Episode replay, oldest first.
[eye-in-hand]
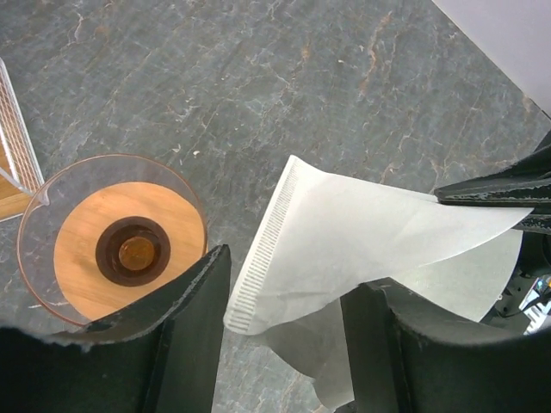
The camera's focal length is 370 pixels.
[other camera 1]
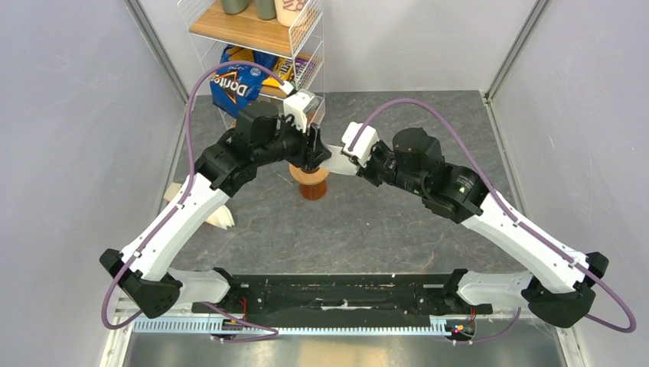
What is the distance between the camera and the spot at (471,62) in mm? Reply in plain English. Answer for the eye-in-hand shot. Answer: From the lens, the spot at (471,62) is about 624 mm away.
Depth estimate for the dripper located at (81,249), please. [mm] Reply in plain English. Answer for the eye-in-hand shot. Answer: The depth of the dripper located at (81,249) is 303 mm.
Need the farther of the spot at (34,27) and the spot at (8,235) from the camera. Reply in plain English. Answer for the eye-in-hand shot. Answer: Depth comparison of the spot at (34,27) and the spot at (8,235): the farther is the spot at (34,27).
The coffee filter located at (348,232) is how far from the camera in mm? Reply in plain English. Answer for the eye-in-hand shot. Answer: The photo places the coffee filter located at (348,232) at a depth of 137 mm.
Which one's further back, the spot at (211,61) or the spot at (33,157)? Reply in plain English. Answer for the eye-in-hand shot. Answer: Between the spot at (211,61) and the spot at (33,157), the greater distance from the camera belongs to the spot at (211,61).
